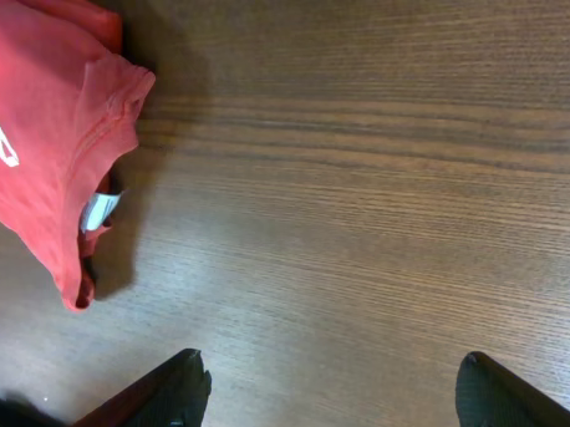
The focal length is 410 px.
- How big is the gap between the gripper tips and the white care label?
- 27.3 centimetres
